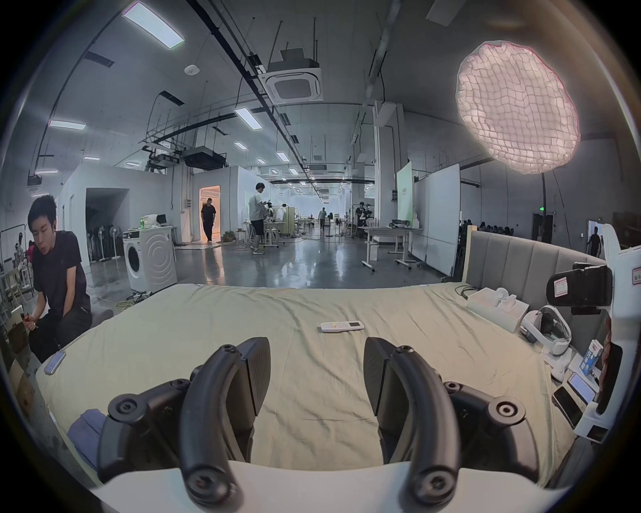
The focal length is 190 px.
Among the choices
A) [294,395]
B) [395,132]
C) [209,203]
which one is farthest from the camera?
[209,203]

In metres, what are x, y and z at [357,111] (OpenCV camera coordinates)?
(1.247, -5.002, 5.159)

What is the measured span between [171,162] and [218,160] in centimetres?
191.8

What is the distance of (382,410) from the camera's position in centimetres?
6.6

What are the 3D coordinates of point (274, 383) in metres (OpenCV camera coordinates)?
(-0.113, 0.310, 0.392)

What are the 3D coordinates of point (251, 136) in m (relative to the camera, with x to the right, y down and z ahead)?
(-2.648, -4.607, 5.996)

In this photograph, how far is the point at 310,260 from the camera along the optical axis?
4006mm

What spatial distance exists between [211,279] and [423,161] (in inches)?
283.07

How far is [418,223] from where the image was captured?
3506 mm

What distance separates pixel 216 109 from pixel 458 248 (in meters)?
6.434

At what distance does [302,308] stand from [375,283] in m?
1.959

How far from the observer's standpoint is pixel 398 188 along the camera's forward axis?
4.313 metres

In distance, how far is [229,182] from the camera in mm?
6318

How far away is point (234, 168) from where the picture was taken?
20.511 feet

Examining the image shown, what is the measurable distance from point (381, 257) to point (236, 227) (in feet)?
17.118

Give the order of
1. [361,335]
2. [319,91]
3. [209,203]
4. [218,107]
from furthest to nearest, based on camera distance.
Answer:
[209,203]
[218,107]
[319,91]
[361,335]

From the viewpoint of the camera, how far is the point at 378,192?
5750 mm

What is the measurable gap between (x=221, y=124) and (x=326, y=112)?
12.349 ft

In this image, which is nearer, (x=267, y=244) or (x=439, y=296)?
(x=439, y=296)

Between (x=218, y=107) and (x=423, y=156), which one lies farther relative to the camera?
(x=423, y=156)

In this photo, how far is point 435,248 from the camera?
121.09 inches

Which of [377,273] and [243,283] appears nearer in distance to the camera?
[243,283]

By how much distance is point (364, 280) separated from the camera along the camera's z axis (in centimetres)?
271.6
